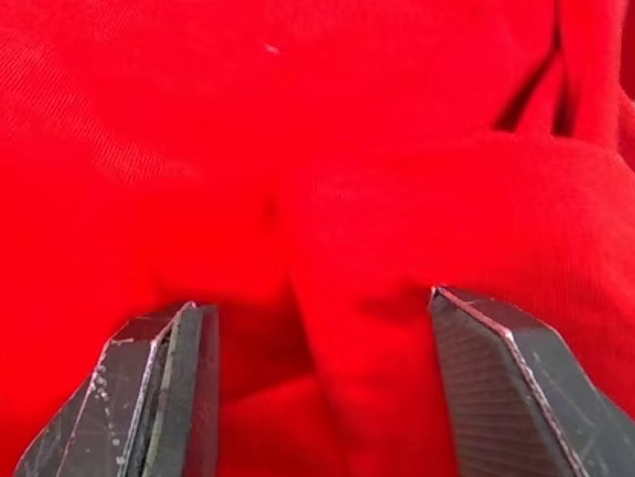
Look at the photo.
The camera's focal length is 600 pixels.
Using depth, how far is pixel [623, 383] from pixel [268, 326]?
~56 millimetres
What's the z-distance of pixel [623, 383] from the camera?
~94 millimetres
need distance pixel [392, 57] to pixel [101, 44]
~58 millimetres
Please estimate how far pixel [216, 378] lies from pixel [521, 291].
~51 millimetres
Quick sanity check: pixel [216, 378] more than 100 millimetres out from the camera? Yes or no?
no
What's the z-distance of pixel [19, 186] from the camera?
~95 millimetres
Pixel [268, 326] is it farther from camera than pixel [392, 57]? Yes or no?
no
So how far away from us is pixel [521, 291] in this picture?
~99 millimetres
